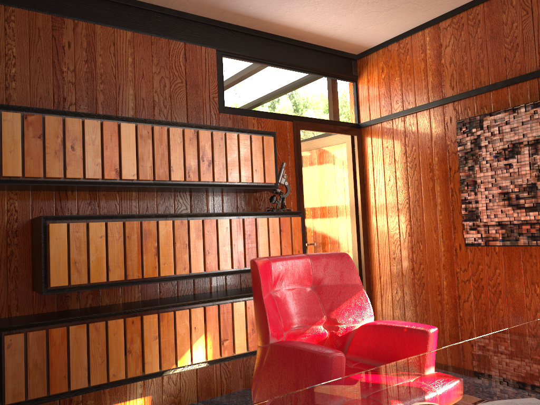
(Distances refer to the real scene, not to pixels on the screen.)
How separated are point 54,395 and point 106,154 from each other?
4.04 ft

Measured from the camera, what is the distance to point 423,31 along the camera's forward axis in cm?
354

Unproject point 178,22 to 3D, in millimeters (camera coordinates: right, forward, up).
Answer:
(-616, 3147, 1212)

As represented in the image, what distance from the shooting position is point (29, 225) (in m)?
2.54

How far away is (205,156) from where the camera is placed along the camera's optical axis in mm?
2829

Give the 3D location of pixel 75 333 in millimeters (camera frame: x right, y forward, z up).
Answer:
(-973, 2335, -654)

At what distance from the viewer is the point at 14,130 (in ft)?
7.39

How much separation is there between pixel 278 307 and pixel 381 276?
2001 millimetres

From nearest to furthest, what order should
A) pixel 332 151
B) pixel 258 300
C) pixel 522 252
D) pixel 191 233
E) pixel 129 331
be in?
pixel 258 300 < pixel 129 331 < pixel 191 233 < pixel 522 252 < pixel 332 151

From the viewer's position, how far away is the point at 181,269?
2.68m

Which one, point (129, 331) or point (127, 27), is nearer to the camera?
point (129, 331)

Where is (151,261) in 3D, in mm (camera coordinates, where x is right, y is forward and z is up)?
(-658, 2586, -325)

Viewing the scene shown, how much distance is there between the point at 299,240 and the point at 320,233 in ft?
3.83

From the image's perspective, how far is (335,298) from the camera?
87.2 inches

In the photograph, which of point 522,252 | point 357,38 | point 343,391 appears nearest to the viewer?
point 343,391

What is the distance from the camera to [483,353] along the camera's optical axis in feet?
5.08

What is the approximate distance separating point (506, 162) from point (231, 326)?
6.57ft

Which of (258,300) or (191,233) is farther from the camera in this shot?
(191,233)

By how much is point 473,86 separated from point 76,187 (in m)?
2.63

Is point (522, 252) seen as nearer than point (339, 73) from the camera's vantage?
Yes

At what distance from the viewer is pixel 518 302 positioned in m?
2.96

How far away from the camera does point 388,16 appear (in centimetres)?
336

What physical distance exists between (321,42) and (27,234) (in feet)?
8.52
